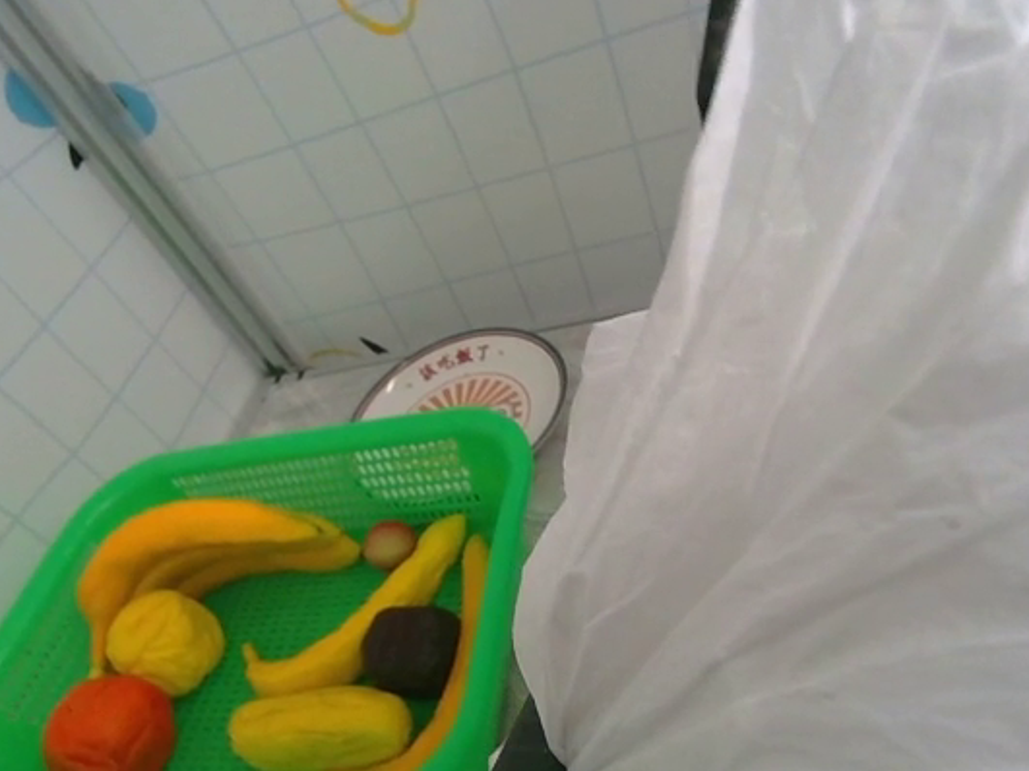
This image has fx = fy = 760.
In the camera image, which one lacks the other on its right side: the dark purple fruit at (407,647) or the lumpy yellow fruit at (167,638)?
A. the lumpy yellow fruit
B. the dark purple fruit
B. the dark purple fruit

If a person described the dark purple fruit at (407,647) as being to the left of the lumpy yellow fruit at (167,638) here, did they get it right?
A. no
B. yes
A. no

